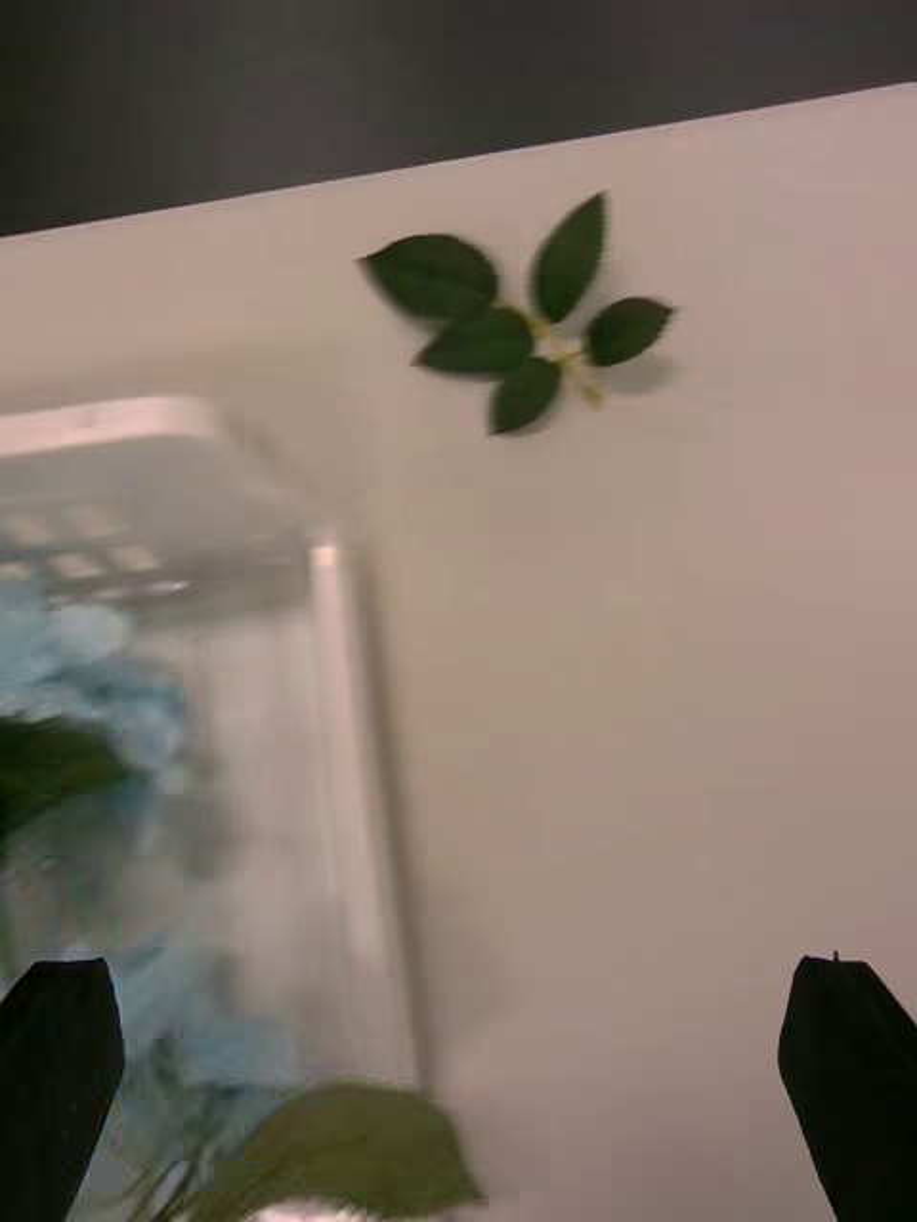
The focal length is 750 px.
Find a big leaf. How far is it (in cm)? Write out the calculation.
Pixel: (425, 273)
Edge pixels: (386, 292), (486, 258)
Apparent size = √((486 - 386)² + (292 - 258)²) = 106 px
Physical size ≈ 5.2 cm
Distance = focal length × physical size / apparent size = 750 × 5.2 / 106 = 36.8 cm
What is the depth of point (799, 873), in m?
0.323
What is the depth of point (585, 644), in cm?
34.4
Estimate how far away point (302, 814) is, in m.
0.323
